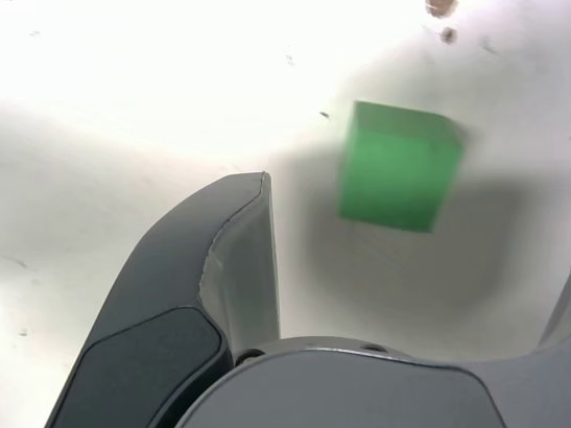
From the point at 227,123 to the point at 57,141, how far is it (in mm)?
98

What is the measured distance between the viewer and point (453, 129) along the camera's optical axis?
0.187m

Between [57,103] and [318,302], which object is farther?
[318,302]

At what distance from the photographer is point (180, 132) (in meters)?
0.206

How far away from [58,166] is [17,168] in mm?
28

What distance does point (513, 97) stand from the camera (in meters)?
0.178

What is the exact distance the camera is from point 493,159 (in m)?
0.193

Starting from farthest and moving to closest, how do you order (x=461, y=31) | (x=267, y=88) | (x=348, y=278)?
(x=348, y=278) > (x=267, y=88) > (x=461, y=31)

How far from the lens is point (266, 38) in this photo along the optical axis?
7.00 inches

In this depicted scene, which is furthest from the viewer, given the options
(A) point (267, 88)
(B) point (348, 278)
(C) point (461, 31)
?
(B) point (348, 278)

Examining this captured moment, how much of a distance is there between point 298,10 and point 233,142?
0.068 metres

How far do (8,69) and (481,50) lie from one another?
22.4cm

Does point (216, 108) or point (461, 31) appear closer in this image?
point (461, 31)

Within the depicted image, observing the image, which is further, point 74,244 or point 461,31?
point 74,244

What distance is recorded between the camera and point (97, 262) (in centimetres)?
26.0

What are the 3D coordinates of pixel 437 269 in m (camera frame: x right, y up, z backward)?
(0.083, -0.031, -0.228)

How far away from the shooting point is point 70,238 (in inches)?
9.93

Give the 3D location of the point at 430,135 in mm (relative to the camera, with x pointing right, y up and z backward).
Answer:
(57, 31, -162)

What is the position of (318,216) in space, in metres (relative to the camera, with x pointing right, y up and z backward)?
(0.018, -0.001, -0.220)

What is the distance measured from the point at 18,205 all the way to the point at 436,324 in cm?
26.7

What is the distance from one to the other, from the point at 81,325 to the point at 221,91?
0.212 meters

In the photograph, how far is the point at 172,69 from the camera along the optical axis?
0.190 meters

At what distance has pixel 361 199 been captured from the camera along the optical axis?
171 mm
